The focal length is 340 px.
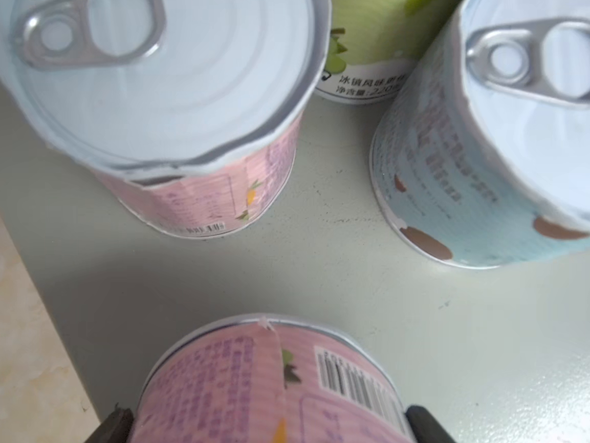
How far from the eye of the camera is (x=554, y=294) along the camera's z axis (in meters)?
0.142

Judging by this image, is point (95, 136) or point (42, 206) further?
point (42, 206)

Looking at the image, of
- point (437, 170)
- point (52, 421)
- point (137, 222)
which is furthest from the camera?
point (52, 421)

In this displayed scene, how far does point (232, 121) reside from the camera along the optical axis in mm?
77

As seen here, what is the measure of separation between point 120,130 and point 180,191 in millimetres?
18

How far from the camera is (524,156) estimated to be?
0.083m

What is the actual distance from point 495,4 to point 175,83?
0.078 m

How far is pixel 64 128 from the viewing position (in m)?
0.071

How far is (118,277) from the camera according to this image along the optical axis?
0.395 feet

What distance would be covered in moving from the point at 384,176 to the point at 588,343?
98mm

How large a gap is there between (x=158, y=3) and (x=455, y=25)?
0.070 metres

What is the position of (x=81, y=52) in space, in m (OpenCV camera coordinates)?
(-0.048, -0.035, 0.074)

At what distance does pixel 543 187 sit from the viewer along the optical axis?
82 millimetres

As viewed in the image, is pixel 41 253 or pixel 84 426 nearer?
pixel 41 253

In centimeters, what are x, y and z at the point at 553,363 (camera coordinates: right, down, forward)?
(9.6, 5.0, 13.7)

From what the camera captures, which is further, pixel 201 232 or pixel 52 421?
pixel 52 421

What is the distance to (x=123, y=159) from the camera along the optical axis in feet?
0.234

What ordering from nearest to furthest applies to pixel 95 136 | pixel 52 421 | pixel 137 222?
pixel 95 136 → pixel 137 222 → pixel 52 421

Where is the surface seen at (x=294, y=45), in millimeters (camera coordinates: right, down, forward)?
(-1, -38, 83)

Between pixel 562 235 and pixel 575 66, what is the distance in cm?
3.7

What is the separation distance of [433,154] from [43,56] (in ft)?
0.329

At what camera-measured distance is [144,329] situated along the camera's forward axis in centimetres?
11.8

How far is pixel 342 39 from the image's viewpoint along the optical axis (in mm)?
116
